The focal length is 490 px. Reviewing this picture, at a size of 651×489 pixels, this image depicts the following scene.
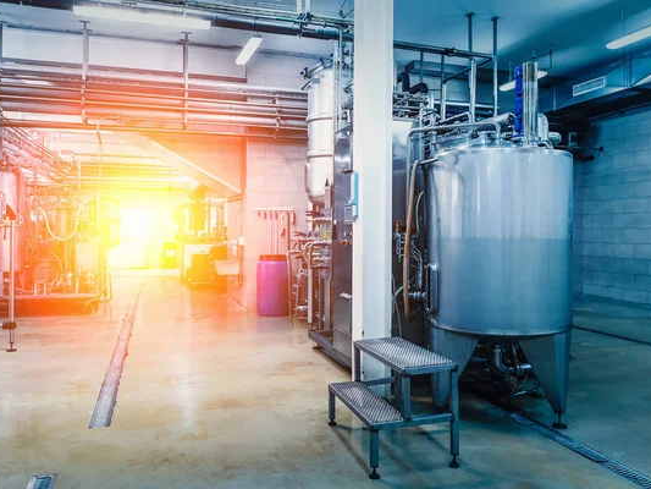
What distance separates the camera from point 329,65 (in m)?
5.91

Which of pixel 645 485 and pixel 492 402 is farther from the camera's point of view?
pixel 492 402

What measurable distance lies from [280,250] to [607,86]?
5302 mm

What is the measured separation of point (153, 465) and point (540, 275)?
2562 mm

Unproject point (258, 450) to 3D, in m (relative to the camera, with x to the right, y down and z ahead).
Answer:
(-0.39, 1.18, 2.82)

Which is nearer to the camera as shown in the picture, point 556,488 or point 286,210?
point 556,488

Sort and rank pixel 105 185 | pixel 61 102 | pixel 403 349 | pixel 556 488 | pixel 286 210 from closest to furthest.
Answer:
pixel 556 488, pixel 403 349, pixel 61 102, pixel 286 210, pixel 105 185

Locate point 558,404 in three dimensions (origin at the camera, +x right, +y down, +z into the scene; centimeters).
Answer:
(150, 103, 323)

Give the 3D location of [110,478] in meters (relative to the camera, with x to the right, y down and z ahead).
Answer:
(-1.09, 1.19, 2.47)

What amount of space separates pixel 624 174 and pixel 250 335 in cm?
704

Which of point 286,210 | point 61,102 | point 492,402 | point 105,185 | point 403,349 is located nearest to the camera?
point 403,349

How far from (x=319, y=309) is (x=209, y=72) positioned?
4.35 meters

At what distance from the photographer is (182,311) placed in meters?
7.49

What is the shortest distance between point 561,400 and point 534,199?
1299mm

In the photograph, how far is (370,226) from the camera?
3.58m

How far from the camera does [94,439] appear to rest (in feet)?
9.57

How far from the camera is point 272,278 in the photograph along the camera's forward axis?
695 centimetres

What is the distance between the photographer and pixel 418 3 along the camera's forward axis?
235 inches

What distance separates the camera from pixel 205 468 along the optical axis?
260 centimetres

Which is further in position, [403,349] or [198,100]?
[198,100]

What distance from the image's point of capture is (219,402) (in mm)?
3573

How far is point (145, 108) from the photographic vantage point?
6259 millimetres

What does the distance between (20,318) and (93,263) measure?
1555 mm
